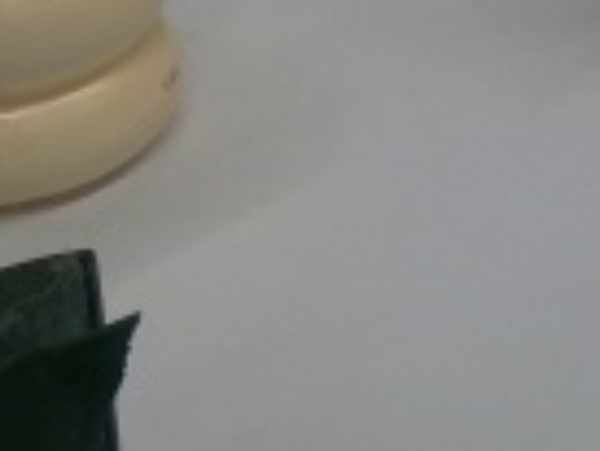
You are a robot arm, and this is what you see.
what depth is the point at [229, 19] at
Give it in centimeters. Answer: Approximately 36.2 cm
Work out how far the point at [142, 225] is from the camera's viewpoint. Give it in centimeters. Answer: Approximately 27.1 cm
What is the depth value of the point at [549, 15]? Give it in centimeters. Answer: Approximately 36.6 cm
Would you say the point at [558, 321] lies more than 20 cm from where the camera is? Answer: Yes
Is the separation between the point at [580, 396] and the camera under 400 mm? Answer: Yes
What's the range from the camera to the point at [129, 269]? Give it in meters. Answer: Approximately 0.258 m
